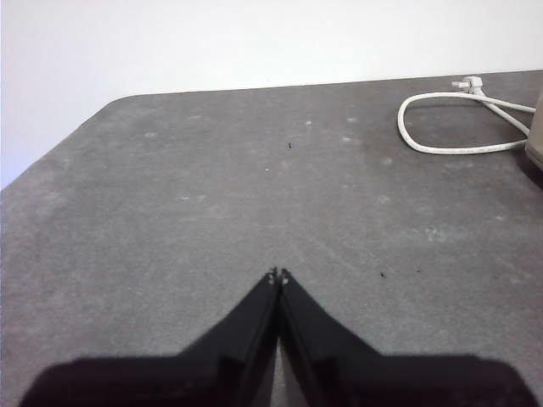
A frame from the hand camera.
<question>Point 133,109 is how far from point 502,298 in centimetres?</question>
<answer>63.3cm</answer>
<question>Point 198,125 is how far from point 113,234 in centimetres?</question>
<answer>27.6cm</answer>
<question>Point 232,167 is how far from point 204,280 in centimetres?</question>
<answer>19.4cm</answer>
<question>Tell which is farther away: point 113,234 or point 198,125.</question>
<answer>point 198,125</answer>
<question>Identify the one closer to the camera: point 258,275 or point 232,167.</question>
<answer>point 258,275</answer>
